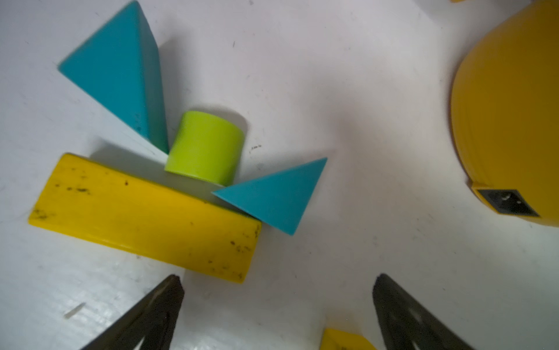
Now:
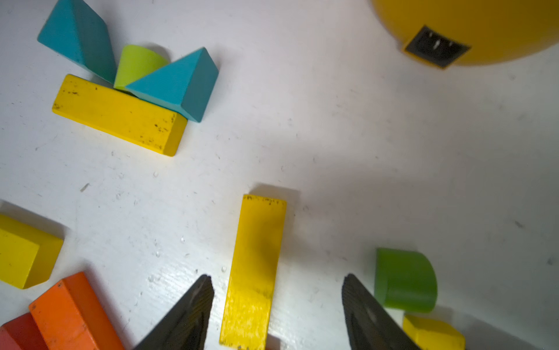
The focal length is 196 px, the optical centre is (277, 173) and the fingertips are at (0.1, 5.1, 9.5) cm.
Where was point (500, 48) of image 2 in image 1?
out of view
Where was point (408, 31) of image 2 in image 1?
[492, 181]
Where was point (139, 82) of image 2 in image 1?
[238, 192]
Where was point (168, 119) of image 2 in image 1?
[250, 233]
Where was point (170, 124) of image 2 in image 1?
[253, 239]
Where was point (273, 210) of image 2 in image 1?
out of view
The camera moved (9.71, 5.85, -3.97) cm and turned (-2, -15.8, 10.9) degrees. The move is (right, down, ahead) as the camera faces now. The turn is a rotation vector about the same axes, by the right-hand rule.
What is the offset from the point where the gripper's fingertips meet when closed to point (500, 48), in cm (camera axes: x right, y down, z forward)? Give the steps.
Match in image 1: out of view, so can't triangulate
Depth ≈ 11.9 cm
Right of the camera ≈ 13.6 cm
Down from the camera ≈ -7.1 cm
Offset = (right, down, depth) - fingertips = (13.6, -7.1, 11.9) - (0.1, 5.1, 9.5) = (13.5, -12.2, 2.4) cm
Would the fingertips close on that exact spot? no
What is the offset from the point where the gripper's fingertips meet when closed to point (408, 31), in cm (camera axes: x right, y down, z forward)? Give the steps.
Match in image 1: (492, 181)
Lens distortion: small
Without the rotation = (492, 181) rotated by (2, 15.8, -10.9) degrees = (665, 108)
Disparity in x = 665 - 408 = 257 px
Pixels from centre = 665 - 277 = 388 px
Depth = (focal length × move right - pixels from centre × move ahead) / disparity = (196 × 9.71 - 388 × (-3.97)) / 257 = (1903.16 - (-1540.36)) / 257 = 3443.52 / 257 = 13.4 cm
Right of the camera ≈ 9.0 cm
Down from the camera ≈ -9.1 cm
Offset = (right, down, depth) - fingertips = (9.0, -9.1, 13.4) - (0.1, 5.1, 9.5) = (8.9, -14.2, 3.9) cm
Would the fingertips close on that exact spot? no
